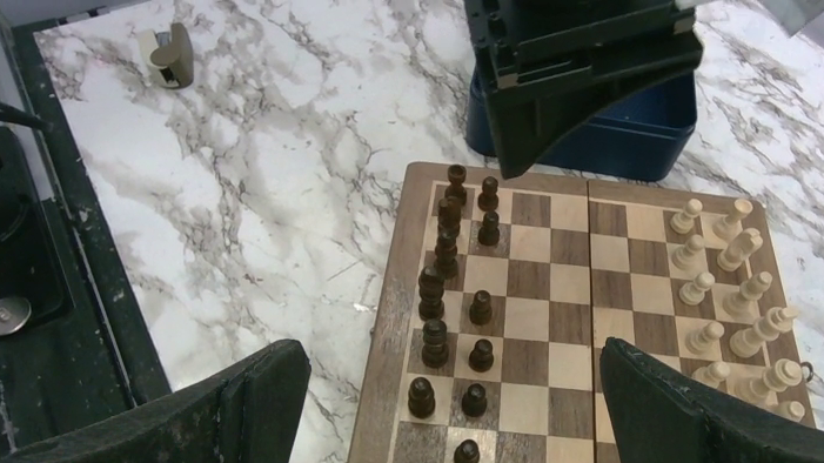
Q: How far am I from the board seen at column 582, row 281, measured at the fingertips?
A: ~22.9 centimetres
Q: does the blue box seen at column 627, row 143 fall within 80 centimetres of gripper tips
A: yes
